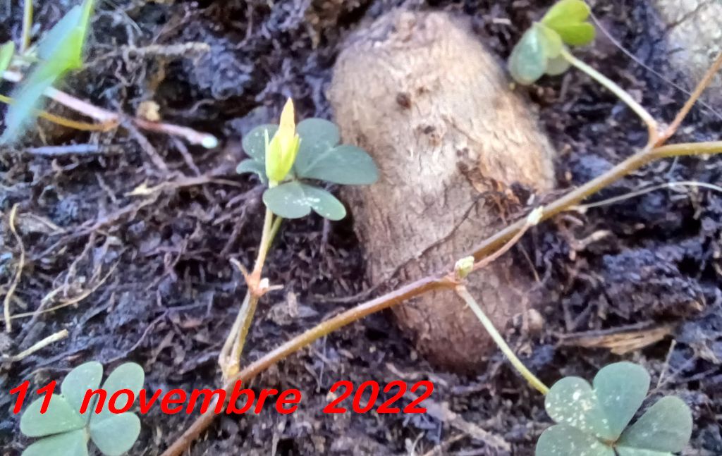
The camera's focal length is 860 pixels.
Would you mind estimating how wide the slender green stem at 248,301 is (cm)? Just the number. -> 0.2
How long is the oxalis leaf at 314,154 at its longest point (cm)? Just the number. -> 2.0
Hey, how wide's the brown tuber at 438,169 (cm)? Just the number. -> 3.1
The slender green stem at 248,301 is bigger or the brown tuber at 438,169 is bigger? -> brown tuber
